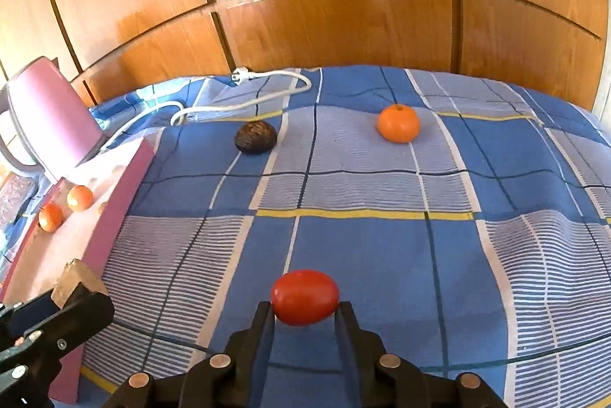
how wide the red tomato at column 305, row 295 is (cm)?
=> 3.0
Quick one: depth of the red tomato at column 305, row 295 (cm)?
=> 11.4
Could you estimate how far the small orange at column 399, row 124 is from the camera (cm)?
=> 21.9
i need the depth for the dark wrinkled fruit
[cm]
=> 25.0
